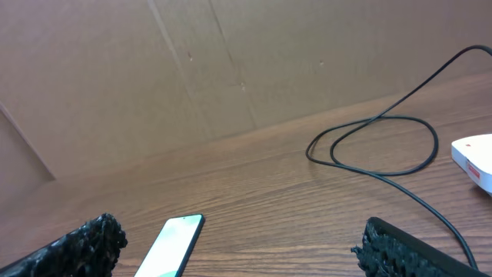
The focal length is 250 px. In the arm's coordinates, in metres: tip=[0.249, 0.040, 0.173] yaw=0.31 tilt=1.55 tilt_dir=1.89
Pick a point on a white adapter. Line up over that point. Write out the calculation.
White adapter: pixel (472, 147)
Going straight down, the gripper lands: below the picture
Offset right in the picture: about 0.235 m
Offset up in the picture: about 0.196 m
Picture right, in the arm's axes = (cos(yaw), sin(yaw)) = (cos(0.31), sin(0.31)) = (0.952, 0.305)
Picture up, in the arm's axes = (-sin(yaw), cos(yaw)) = (-0.305, 0.952)
Move = offset right * picture right + offset up * picture up = 0.235 * (0.952, 0.305) + 0.196 * (-0.305, 0.952) = (0.164, 0.258) m
Goal = tip + move = (0.249, 0.040) + (0.164, 0.258) = (0.413, 0.298) m
Distance to move = sqrt(0.164^2 + 0.258^2) = 0.306 m
Lined up to begin with (within 0.02 m)? 0.306 >= 0.02, so no
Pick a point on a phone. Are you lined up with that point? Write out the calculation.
Phone: pixel (170, 252)
Going straight down, the gripper lands: below the picture
Offset right in the picture: about -0.184 m
Offset up in the picture: about 0.181 m
Picture right, in the arm's axes = (cos(yaw), sin(yaw)) = (cos(0.31), sin(0.31)) = (0.952, 0.305)
Picture up, in the arm's axes = (-sin(yaw), cos(yaw)) = (-0.305, 0.952)
Move = offset right * picture right + offset up * picture up = -0.184 * (0.952, 0.305) + 0.181 * (-0.305, 0.952) = (-0.230, 0.116) m
Goal = tip + move = (0.249, 0.040) + (-0.230, 0.116) = (0.019, 0.156) m
Distance to move = sqrt((-0.230)^2 + 0.116^2) = 0.258 m
Lined up (within 0.02 m)? 0.258 >= 0.02, so no
